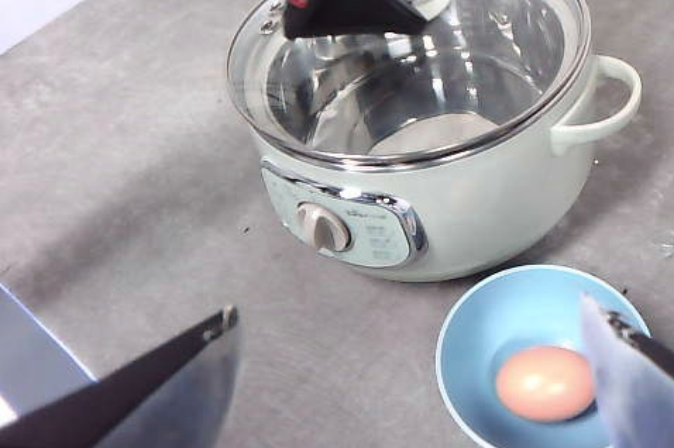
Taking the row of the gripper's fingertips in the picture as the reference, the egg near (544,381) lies below it.
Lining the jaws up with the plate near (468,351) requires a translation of 3.2cm to the right and 15.4cm down.
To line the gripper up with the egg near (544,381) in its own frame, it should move 7.3cm to the right and 15.5cm down.
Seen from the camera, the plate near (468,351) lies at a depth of 38.9cm.
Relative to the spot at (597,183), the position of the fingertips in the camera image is lower.
